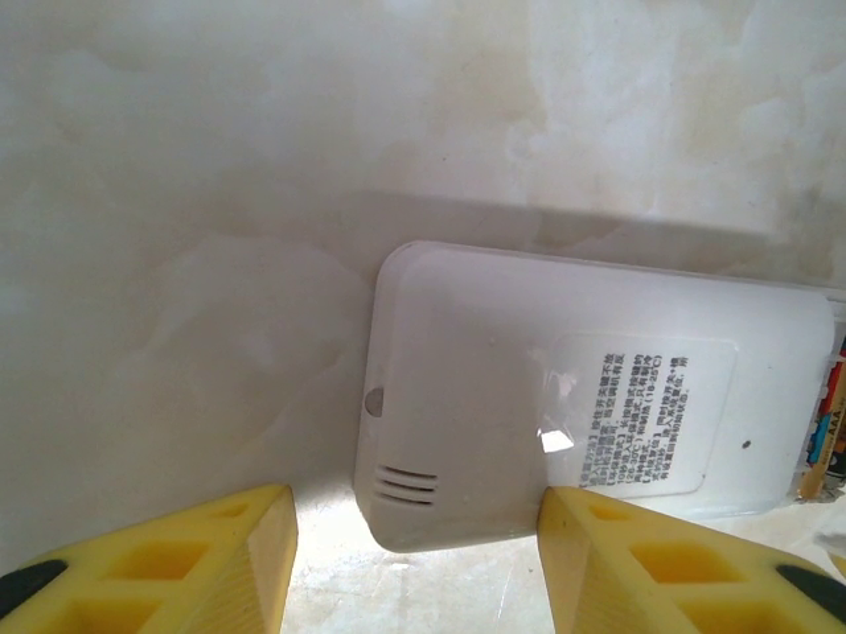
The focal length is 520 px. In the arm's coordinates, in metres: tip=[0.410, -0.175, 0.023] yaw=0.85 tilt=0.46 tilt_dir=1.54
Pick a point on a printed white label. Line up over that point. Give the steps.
Printed white label: at (639, 403)
Where the gripper would land: (418, 511)
Gap right in the picture ≈ 0.037 m
Gap up in the picture ≈ 0.020 m
Picture right, in the arm's axes = (cos(yaw), sin(yaw)) = (cos(0.85), sin(0.85)) = (0.660, 0.751)
Picture up, in the arm's axes = (-sin(yaw), cos(yaw)) = (-0.751, 0.660)
Move = gap right × picture right + gap up × picture up = 0.037 × (0.660, 0.751) + 0.020 × (-0.751, 0.660) = (0.009, 0.041) m
New position = tip + move = (0.410, -0.175) + (0.009, 0.041) = (0.419, -0.134) m
Length of the move = √(0.009² + 0.041²) = 0.042 m
Lined up already (within 0.02 m)? 0.042 ≥ 0.02, so no
